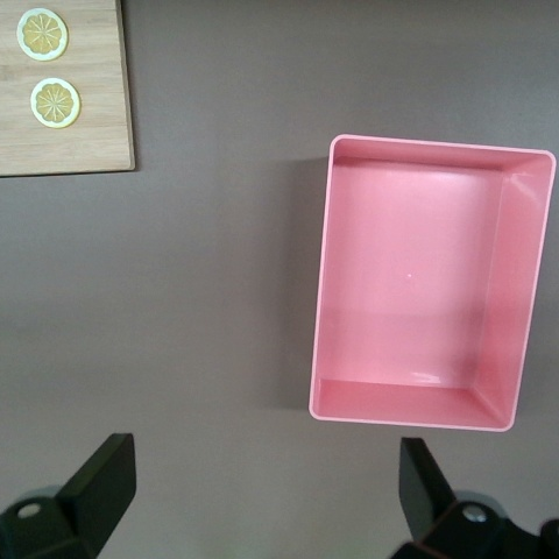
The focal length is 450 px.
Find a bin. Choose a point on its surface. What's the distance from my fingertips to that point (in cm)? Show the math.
Where the fingertips would meet: pixel (271, 445), depth ~ 16.4 cm
Bin: pixel (432, 280), depth ~ 59.3 cm
Ahead = object depth - fingertip depth = 59.3 - 16.4 = 42.9 cm
Right of the fingertips ~ 18.4 cm
Down from the fingertips ~ -6.1 cm
Total distance = sqrt(ahead**2 + right**2 + down**2) = sqrt(42.9**2 + 18.4**2 + (-6.1)**2) = 47.1 cm
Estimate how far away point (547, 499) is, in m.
0.65
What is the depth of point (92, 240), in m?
0.59
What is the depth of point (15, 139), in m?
0.56
